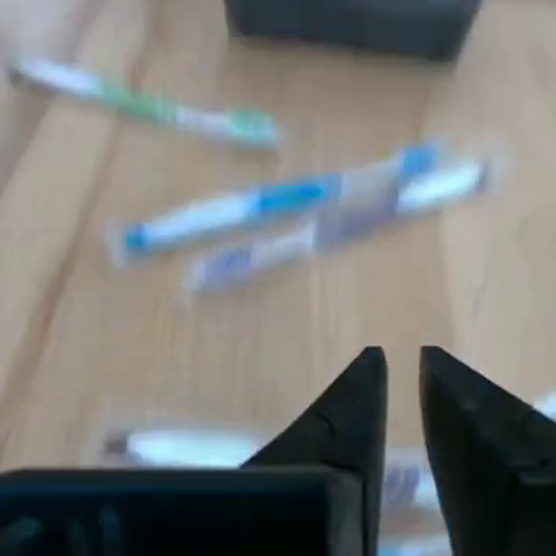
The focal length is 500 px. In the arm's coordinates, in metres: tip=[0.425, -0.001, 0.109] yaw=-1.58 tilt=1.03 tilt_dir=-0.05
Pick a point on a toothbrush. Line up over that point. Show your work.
Toothbrush: pixel (241, 125)
Where the gripper would land: (360, 498)
Offset right in the picture ≈ -0.073 m
Offset up in the picture ≈ 0.212 m
Picture right, in the arm's axes = (cos(yaw), sin(yaw)) = (cos(-1.58), sin(-1.58)) = (-0.009, -1.000)
Picture up, in the arm's axes = (-sin(yaw), cos(yaw)) = (1.000, -0.009)
Move = offset right × picture right + offset up × picture up = -0.073 × (-0.009, -1.000) + 0.212 × (1.000, -0.009) = (0.213, 0.071) m
New position = tip + move = (0.425, -0.001) + (0.213, 0.071) = (0.638, 0.070) m
Distance to move = √(0.213² + 0.071²) = 0.225 m
Lined up to begin with (within 0.02 m)? 0.225 ≥ 0.02, so no
